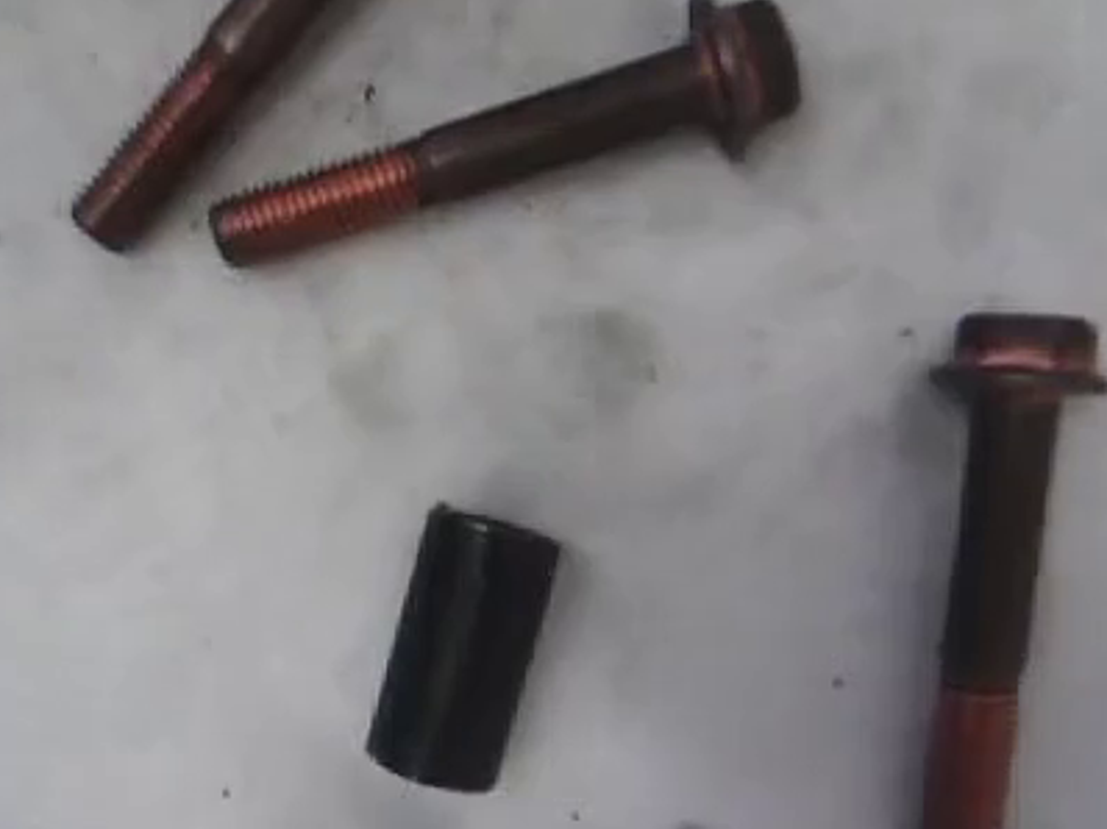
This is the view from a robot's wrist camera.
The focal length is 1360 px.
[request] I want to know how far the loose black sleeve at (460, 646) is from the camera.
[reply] Approx. 171 millimeters
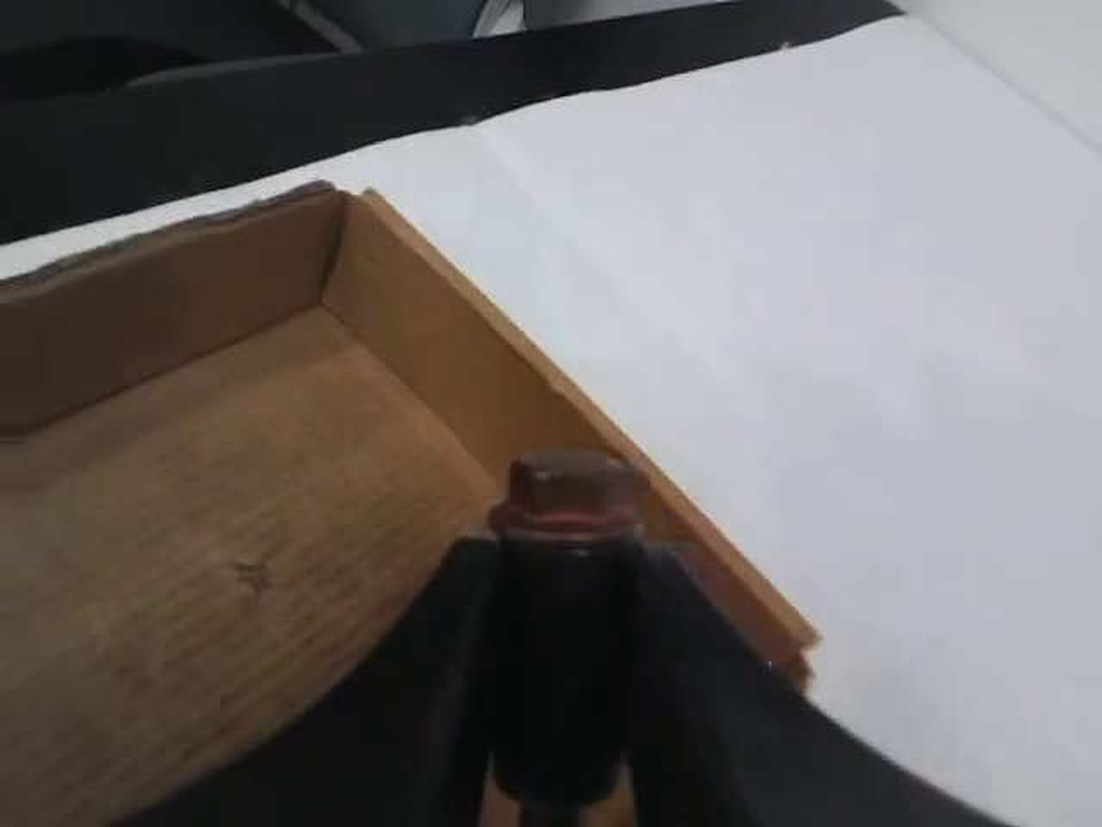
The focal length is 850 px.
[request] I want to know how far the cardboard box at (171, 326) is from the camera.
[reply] Approx. 200 millimeters
